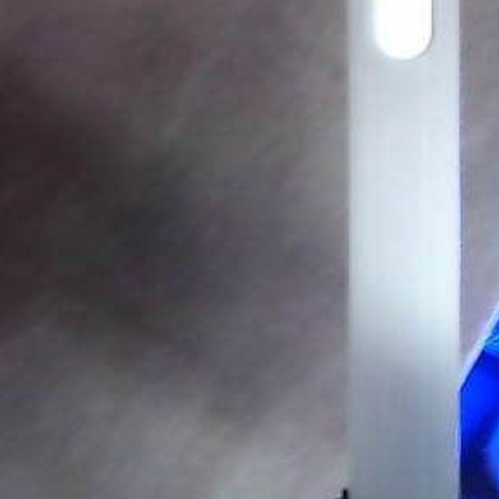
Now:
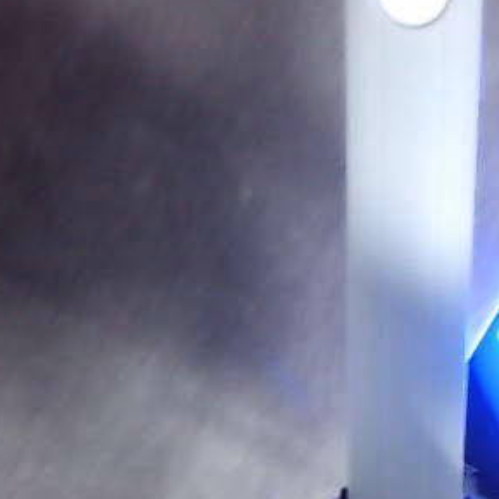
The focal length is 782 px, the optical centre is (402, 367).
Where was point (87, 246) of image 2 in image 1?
[161, 286]
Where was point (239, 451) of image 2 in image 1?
[277, 452]
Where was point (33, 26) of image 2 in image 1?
[128, 125]
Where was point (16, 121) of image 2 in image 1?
[113, 194]
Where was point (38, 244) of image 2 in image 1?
[125, 285]
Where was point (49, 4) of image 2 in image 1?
[140, 109]
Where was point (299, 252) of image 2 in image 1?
[325, 288]
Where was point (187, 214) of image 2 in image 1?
[238, 260]
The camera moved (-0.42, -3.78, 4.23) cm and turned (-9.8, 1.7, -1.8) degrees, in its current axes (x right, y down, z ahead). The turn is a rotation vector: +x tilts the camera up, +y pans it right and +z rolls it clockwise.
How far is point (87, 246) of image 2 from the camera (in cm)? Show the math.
Same point in image 1: (161, 286)
Lens distortion: small
With the camera's turn undone = (161, 286) rotated by (9.8, -1.7, 1.8) degrees = (131, 137)
Shift in y = 137 − 246 = -109 px
Pixels from centre = 137 − 367 = -230 px
Depth = (focal length × move down − pixels from centre × move ahead) ÷ shift = (782 × (-3.78) − (-230) × 4.23) ÷ (-109) = (-2955.96 − (-972.9)) ÷ (-109) = -1983.06 ÷ (-109) = 18.2 cm
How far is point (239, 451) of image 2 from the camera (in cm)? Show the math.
Same point in image 1: (277, 452)
Lens distortion: small
With the camera's turn undone = (277, 452) rotated by (9.8, -1.7, 1.8) degrees = (253, 314)
Shift in y = 314 − 451 = -137 px
Pixels from centre = 314 − 367 = -53 px
Depth = (focal length × move down − pixels from centre × move ahead) ÷ shift = (782 × (-3.78) − (-53) × 4.23) ÷ (-137) = (-2955.96 − (-224.19)) ÷ (-137) = -2731.77 ÷ (-137) = 19.9 cm
